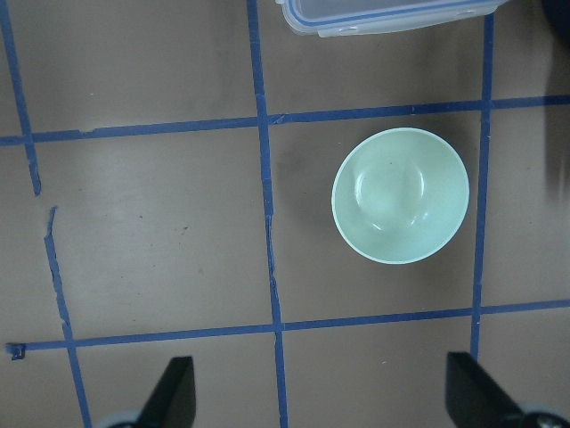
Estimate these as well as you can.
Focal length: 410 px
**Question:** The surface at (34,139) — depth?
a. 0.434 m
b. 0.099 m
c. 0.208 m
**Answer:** a

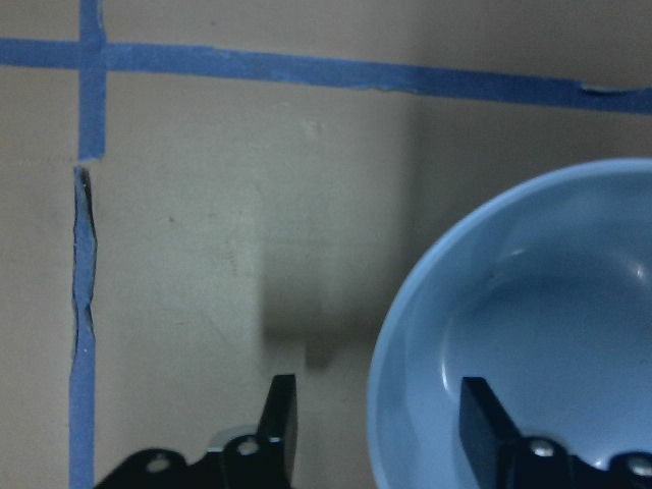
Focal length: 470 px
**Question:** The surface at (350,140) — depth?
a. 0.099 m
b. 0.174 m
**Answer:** b

